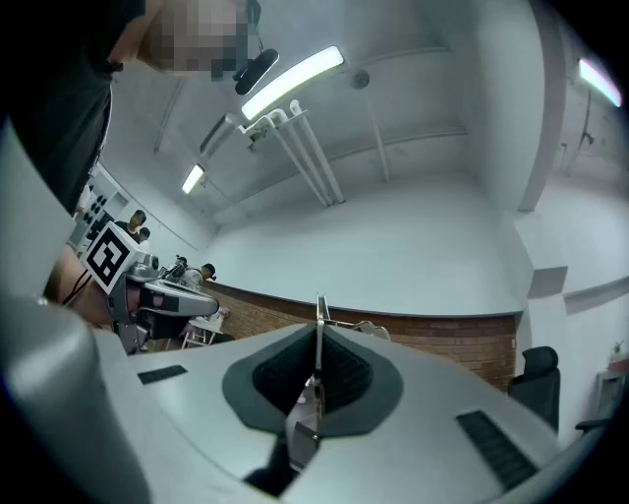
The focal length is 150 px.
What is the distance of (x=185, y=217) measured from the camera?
328.8 cm

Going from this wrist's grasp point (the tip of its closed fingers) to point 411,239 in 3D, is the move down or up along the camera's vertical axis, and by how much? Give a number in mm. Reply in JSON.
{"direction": "up", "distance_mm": 161}

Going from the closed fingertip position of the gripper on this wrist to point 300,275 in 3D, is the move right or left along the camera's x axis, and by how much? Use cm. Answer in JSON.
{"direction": "left", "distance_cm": 16.4}

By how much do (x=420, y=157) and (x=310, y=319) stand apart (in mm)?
2120

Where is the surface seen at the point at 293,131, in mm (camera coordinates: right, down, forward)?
(-238, -1226, 1252)

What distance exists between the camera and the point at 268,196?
2541 mm

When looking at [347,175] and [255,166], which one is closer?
[347,175]

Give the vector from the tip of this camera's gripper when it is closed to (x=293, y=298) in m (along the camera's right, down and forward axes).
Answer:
(-0.219, 0.395, 1.279)

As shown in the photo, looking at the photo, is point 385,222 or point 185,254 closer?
point 385,222

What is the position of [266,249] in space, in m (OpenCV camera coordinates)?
(-0.725, -0.041, 2.087)

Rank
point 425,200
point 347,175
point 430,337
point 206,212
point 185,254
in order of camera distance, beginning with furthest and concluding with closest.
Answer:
1. point 206,212
2. point 185,254
3. point 347,175
4. point 425,200
5. point 430,337

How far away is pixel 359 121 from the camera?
1268 millimetres

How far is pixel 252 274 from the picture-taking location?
1.939 meters

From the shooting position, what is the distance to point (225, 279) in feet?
7.375

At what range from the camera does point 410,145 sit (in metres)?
1.251

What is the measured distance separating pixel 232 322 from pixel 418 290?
7.186ft

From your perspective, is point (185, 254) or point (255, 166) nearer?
point (255, 166)

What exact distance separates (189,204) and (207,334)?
12.322 feet

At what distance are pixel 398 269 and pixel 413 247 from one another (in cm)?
23.2

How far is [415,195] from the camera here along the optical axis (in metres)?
1.356

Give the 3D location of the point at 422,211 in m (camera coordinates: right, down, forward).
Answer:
(1.004, -0.393, 1.216)

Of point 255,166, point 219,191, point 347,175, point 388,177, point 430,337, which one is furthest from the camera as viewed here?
point 219,191

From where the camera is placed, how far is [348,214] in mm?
1680

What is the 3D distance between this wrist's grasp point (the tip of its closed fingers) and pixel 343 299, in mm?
1115

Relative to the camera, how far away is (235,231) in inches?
125.17

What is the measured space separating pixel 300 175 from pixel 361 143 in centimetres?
95.0

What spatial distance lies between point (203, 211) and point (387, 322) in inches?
195.62
